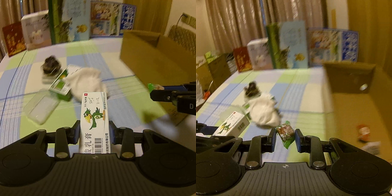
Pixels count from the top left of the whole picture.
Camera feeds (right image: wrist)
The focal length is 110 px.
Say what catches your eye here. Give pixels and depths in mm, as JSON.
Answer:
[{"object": "small green candy packet", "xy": [286, 133], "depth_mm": 129}, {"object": "open cardboard box", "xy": [350, 78], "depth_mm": 367}]

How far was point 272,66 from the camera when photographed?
0.63m

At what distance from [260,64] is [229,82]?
21.3 cm

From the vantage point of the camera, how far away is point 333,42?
0.52m

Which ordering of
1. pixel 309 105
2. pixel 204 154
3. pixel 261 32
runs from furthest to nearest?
pixel 261 32 → pixel 309 105 → pixel 204 154

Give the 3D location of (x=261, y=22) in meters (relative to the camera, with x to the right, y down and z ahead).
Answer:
(-0.404, -0.996, 1.199)

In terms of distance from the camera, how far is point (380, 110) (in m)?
0.29

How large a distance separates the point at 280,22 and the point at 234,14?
4.293 feet

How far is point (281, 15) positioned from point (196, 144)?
5.007 ft

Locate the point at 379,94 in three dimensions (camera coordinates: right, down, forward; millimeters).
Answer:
(296, -15, 305)

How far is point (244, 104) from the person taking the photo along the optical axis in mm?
369

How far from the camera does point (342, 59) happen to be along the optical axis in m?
0.56

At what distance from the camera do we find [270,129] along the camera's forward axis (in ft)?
1.02

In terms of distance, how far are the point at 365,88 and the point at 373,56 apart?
397 mm

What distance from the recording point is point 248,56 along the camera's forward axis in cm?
61.7

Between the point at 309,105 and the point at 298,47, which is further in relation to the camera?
the point at 298,47

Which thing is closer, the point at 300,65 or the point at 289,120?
the point at 289,120

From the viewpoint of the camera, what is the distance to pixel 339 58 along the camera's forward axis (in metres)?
0.56
